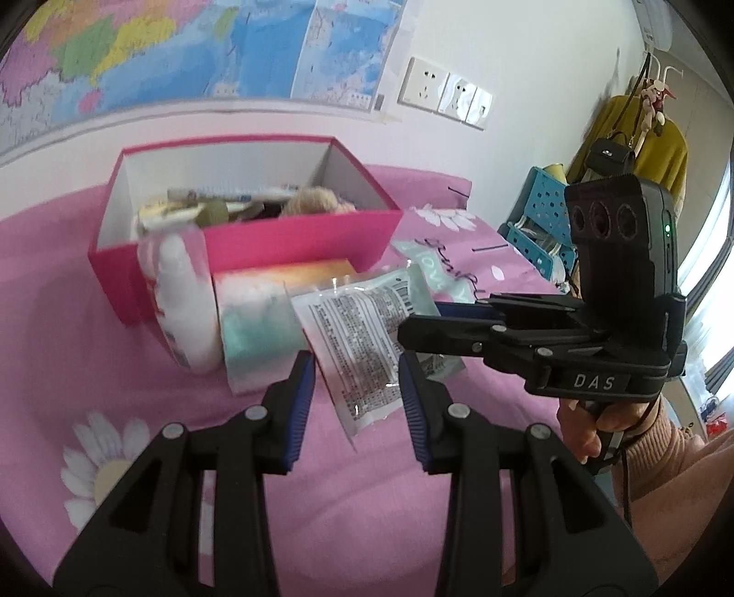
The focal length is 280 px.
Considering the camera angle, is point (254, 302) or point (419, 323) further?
point (254, 302)

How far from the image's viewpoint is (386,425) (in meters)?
0.208

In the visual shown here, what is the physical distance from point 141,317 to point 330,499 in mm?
216

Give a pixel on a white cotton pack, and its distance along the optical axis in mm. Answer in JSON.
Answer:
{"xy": [183, 299], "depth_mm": 145}

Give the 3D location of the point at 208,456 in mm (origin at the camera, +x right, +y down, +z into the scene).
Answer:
(-41, 47, 61)

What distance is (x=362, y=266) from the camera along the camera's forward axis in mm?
311

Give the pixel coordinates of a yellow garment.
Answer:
[664,157]

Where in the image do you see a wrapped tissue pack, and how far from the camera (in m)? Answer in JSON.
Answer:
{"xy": [261, 316], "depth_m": 0.184}

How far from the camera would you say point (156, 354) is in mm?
191

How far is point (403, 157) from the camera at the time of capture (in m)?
0.477

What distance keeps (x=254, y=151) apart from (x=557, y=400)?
0.491 metres

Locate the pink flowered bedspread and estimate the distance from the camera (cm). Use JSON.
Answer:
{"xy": [320, 481], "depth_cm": 16.4}

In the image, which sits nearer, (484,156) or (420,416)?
(420,416)

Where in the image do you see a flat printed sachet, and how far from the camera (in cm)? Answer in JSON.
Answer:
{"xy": [367, 339], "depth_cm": 13.8}

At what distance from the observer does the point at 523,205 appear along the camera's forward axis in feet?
2.656

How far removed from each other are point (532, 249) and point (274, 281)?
2.805 ft

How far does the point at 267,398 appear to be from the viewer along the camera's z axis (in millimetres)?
87

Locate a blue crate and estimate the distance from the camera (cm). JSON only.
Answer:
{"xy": [542, 220], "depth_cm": 73.6}

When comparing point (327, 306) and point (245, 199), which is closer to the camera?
point (327, 306)

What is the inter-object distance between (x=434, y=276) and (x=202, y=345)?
29.1 cm

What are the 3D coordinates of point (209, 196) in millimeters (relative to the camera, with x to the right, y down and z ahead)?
(-126, -79, 212)

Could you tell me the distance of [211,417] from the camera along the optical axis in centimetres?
17.3

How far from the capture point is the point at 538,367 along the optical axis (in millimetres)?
89
